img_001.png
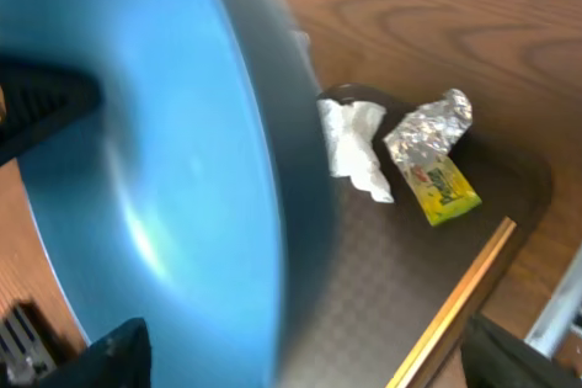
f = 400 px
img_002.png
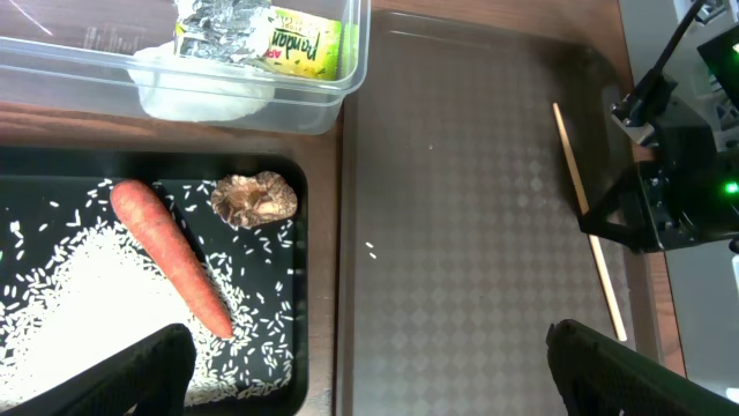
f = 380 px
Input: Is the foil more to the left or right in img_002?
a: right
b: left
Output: b
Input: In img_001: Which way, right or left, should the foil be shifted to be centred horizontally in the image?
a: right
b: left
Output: b
